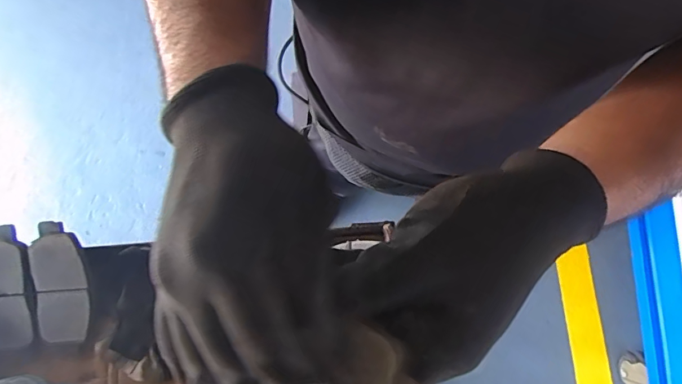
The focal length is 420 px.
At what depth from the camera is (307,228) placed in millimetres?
180

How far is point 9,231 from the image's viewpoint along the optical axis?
47.6 centimetres

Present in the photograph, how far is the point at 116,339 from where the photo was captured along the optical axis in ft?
1.581

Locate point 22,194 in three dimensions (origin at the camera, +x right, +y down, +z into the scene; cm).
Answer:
(-100.0, 0.9, 140.6)

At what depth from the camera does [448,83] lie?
10.83 inches

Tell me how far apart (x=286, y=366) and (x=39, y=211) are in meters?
1.502

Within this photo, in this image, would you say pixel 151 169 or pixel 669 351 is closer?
pixel 669 351

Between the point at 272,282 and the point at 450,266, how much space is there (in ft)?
0.233

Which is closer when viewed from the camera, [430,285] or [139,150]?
[430,285]

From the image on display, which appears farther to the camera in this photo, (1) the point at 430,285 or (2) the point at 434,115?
(2) the point at 434,115

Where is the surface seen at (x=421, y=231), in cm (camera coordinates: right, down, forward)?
(3.3, 1.6, 17.1)

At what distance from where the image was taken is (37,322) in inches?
18.79

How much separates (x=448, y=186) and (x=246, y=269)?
9.2 centimetres

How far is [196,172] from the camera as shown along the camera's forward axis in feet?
0.603

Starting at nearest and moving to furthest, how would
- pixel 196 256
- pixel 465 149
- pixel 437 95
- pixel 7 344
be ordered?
pixel 196 256 → pixel 437 95 → pixel 465 149 → pixel 7 344

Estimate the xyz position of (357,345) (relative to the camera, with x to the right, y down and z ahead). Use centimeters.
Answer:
(0.7, 6.7, 18.3)

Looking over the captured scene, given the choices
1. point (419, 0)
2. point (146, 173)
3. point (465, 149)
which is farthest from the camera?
point (146, 173)

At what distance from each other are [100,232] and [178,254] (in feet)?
4.440

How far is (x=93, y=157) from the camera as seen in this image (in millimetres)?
1398

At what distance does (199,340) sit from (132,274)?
0.343 m

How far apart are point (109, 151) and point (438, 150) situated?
132.7cm

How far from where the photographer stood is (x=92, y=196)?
1379 mm

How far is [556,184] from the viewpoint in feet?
0.599
